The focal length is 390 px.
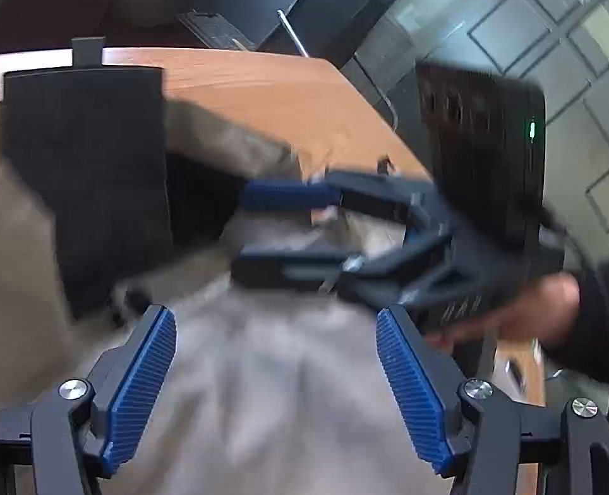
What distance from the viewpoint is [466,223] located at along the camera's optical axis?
20.6 cm

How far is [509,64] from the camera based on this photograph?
4.650 ft

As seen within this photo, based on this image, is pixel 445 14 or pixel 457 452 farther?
pixel 445 14

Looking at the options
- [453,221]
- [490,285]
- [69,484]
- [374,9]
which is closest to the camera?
[69,484]

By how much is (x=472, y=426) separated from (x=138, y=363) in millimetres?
79

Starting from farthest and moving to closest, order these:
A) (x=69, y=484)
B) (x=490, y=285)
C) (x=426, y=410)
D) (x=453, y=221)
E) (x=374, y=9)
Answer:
(x=374, y=9)
(x=453, y=221)
(x=490, y=285)
(x=426, y=410)
(x=69, y=484)

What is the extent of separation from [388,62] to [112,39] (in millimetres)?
1223

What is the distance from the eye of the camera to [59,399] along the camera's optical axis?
68mm

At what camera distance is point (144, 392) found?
0.289 ft

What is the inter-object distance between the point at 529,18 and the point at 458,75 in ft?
5.601

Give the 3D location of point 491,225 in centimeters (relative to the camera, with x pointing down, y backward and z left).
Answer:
(-1.0, -19.4, -10.2)

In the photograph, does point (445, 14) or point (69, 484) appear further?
point (445, 14)

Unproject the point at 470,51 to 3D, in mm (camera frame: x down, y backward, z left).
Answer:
(-840, -1446, -748)

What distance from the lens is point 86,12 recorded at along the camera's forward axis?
40.87 inches

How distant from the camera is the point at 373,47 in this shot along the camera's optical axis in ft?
5.227

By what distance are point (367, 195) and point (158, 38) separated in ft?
5.586

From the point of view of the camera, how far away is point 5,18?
78.8 cm

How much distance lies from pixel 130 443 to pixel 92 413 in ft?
0.037

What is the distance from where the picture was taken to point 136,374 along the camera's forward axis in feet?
0.277

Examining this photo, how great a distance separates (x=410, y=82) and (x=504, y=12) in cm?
57.4

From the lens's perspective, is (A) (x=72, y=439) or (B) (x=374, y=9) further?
(B) (x=374, y=9)

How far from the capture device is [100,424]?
0.067m

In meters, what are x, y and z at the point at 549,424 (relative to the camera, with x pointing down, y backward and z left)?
(0.041, -0.069, -0.056)
